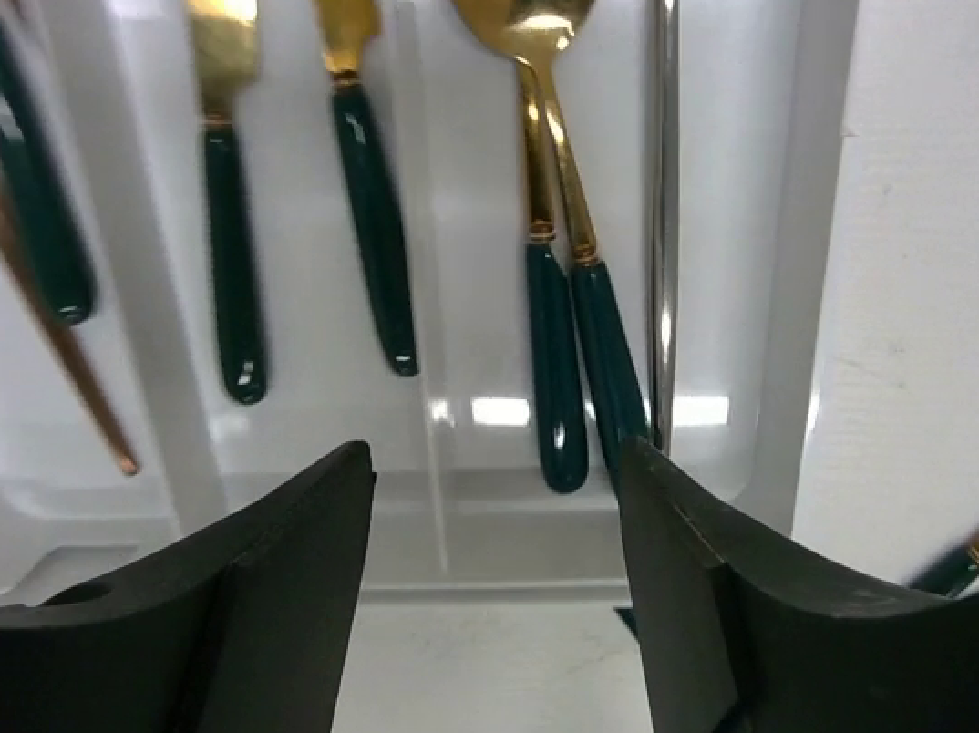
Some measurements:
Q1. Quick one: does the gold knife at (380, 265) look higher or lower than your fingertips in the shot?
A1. higher

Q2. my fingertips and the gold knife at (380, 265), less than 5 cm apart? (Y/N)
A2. N

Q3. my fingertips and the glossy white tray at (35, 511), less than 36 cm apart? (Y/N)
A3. Y

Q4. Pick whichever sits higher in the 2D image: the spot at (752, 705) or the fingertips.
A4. the fingertips

